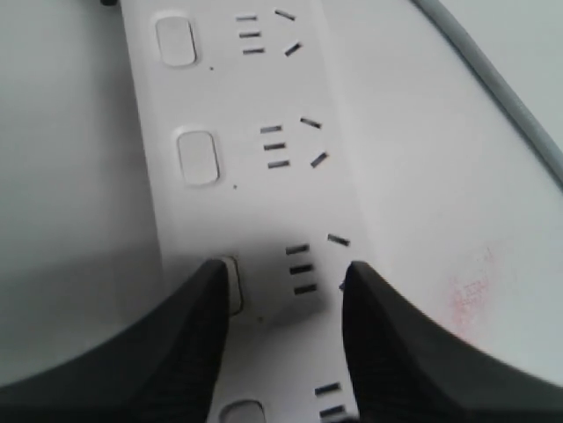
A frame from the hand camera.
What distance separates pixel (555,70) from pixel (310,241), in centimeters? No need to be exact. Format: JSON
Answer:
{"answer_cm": 16}
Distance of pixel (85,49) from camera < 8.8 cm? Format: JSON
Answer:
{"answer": false}
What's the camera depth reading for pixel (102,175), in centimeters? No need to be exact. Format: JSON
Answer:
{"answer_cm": 16}
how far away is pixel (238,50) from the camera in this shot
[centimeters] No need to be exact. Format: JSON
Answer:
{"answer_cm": 15}
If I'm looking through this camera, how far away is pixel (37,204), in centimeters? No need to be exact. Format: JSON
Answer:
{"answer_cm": 15}
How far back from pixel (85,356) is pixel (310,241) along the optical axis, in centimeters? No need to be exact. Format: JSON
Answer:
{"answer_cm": 7}
